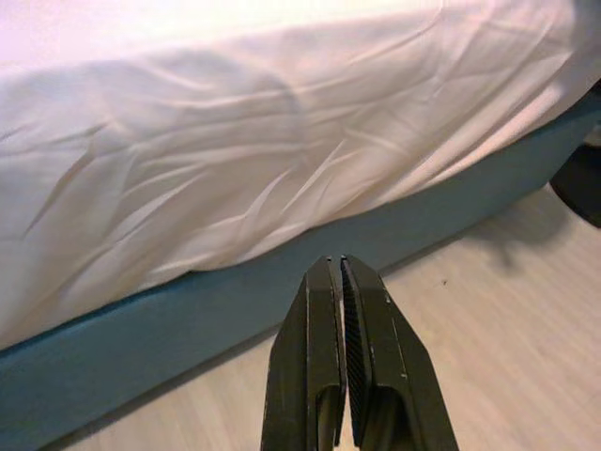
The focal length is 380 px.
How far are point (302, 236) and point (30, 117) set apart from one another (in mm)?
260

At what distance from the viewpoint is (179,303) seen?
36.4 cm

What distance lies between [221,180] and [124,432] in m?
0.422

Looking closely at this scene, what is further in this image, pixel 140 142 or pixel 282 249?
pixel 282 249

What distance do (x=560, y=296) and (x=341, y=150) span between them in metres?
0.614

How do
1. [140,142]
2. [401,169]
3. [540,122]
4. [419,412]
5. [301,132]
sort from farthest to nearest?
1. [540,122]
2. [401,169]
3. [301,132]
4. [140,142]
5. [419,412]

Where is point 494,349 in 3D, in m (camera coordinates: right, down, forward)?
(0.308, 0.209, 0.615)

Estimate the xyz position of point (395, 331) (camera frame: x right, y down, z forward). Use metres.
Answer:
(0.019, 0.023, 0.078)

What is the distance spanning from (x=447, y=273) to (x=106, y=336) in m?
0.582

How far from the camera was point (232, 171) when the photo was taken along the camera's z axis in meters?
0.273

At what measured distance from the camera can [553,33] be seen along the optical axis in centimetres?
38.0

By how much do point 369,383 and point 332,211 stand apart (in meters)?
0.301

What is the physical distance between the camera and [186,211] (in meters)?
0.276

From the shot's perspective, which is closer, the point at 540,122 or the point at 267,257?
the point at 267,257

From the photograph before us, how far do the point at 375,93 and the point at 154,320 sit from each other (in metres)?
0.285

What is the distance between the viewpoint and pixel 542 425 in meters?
0.545

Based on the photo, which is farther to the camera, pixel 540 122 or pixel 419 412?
pixel 540 122

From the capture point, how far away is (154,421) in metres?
0.511

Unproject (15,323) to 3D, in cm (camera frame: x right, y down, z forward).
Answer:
(-20.3, 7.2, 26.4)

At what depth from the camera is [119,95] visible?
20.9 centimetres

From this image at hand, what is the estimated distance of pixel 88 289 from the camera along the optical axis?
11.06 inches

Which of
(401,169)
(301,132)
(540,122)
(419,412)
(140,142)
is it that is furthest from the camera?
(540,122)

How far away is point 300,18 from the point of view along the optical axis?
255 mm
